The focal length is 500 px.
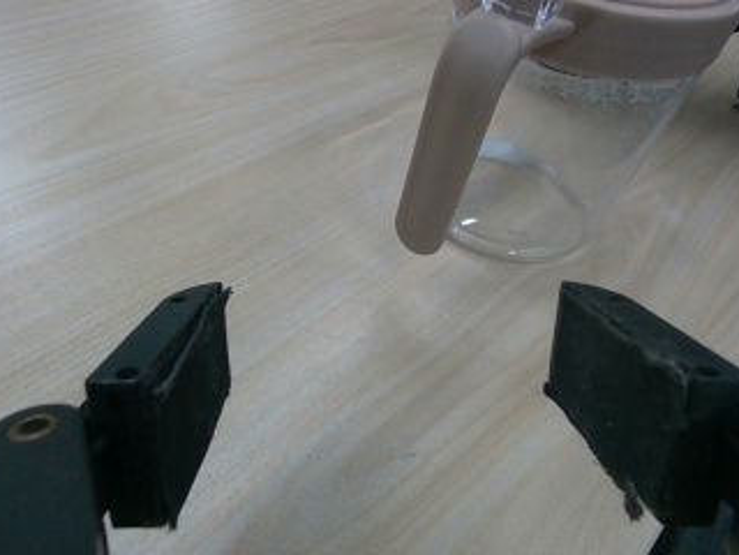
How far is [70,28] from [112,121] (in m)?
0.096

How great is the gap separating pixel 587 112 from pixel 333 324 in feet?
0.335

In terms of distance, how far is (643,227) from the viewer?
0.222 meters

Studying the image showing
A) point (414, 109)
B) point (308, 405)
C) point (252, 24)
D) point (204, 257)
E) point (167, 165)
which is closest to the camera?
point (308, 405)

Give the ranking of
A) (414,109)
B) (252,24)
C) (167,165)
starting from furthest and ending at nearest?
(252,24)
(414,109)
(167,165)

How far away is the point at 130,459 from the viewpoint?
6.6 centimetres

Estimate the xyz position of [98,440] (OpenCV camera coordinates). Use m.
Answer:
(-0.036, 0.022, 0.065)

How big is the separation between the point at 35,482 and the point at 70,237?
0.493 ft

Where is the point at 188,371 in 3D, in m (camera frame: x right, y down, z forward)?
(-0.028, 0.014, 0.076)

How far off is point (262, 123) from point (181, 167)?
0.155 feet

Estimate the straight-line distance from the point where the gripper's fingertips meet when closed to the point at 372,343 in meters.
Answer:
0.055

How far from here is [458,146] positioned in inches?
5.24

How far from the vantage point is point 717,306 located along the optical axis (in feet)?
0.646

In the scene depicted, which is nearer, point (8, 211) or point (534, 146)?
point (534, 146)

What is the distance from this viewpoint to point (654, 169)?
0.252m

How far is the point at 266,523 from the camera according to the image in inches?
4.97

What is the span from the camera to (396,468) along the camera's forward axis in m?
0.140

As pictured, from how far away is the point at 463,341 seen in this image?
0.171m

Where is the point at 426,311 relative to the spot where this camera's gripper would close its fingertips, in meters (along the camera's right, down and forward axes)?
(0.014, 0.004, 0.064)

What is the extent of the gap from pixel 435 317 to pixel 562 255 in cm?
6.2

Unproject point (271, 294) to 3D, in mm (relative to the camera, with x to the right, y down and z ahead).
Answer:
(-34, 6, 174)

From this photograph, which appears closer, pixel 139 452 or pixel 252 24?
pixel 139 452

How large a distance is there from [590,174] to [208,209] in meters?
0.140

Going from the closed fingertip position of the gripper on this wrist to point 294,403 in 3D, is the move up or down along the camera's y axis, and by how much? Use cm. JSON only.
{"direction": "down", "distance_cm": 3.0}

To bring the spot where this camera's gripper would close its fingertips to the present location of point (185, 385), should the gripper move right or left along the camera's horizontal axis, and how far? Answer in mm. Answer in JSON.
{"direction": "left", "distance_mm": 33}

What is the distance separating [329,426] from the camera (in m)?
0.146

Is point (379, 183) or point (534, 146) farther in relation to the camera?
point (379, 183)
